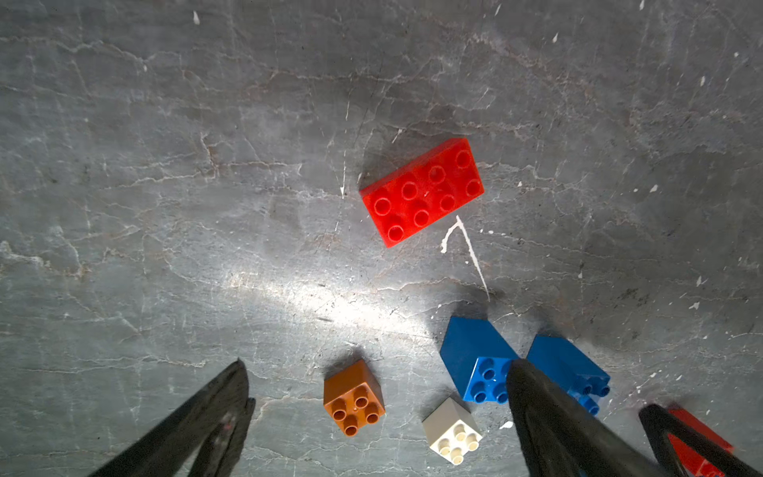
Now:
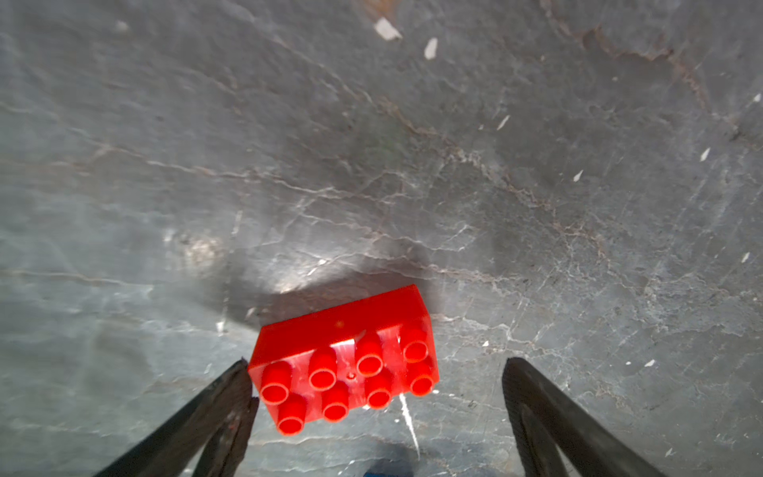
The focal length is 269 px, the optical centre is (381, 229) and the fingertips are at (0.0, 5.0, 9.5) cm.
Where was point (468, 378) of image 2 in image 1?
[512, 217]
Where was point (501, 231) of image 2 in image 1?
[512, 88]
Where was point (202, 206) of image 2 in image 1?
[328, 101]
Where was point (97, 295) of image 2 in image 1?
[271, 175]
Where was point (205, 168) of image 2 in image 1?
[328, 75]
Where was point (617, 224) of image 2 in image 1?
[593, 69]
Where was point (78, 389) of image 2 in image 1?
[260, 253]
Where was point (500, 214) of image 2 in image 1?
[508, 75]
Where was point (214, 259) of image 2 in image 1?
[336, 138]
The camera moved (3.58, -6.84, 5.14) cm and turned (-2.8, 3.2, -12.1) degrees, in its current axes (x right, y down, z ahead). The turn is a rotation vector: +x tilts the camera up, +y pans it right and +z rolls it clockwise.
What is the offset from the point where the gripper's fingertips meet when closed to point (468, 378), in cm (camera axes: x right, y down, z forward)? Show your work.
In image 1: (512, 217)
Lens distortion: small
Corrected for the turn = (512, 217) rotated by (2.8, -3.2, 12.1) degrees = (495, 230)
Shift in y = 230 - 378 = -148 px
Pixels from centre = 230 - 229 = 1 px
Depth = (focal length * move down - pixels from centre * move ahead) / shift = (269 * (-6.84) - 1 * 5.14) / (-148) = (-1839.96 - 5.14) / (-148) = -1845.1 / (-148) = 12.5 cm
Right of the camera: about 4.1 cm
Down from the camera: about 6.5 cm
Offset = (right, down, depth) - fingertips = (4.1, 6.5, 12.5) - (0.0, 5.0, 9.5) = (4.1, 1.5, 3.0) cm
Is that point where the fingertips would close? no
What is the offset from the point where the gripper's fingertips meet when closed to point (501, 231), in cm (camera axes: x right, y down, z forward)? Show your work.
In image 1: (512, 88)
Lens distortion: small, but non-square pixels can throw off triangulation
Depth by eye: about 10.7 cm
Right of the camera = (x - centre x) * depth / focal length = (501 - 381) * 10.7 / 269 = 4.8 cm
Down from the camera = (y - centre y) * depth / focal length = (231 - 229) * 10.7 / 269 = 0.1 cm
Offset = (right, down, depth) - fingertips = (4.8, 0.1, 10.7) - (0.0, 5.0, 9.5) = (4.8, -4.9, 1.2) cm
Is that point where the fingertips would close? no
